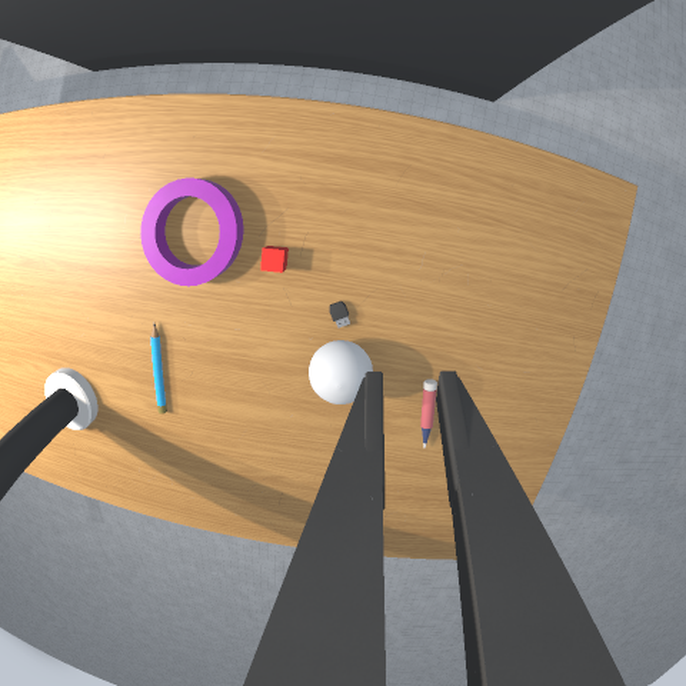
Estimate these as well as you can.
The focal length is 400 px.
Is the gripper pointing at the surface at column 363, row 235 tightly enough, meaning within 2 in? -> Nope.
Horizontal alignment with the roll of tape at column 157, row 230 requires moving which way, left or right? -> Easy: left.
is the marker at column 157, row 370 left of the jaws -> Yep.
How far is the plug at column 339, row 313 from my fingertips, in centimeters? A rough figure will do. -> 30 cm from the fingertips.
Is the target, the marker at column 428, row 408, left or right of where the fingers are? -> I'd say right.
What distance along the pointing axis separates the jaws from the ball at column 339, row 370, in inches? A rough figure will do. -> The ball at column 339, row 370: 7 in.
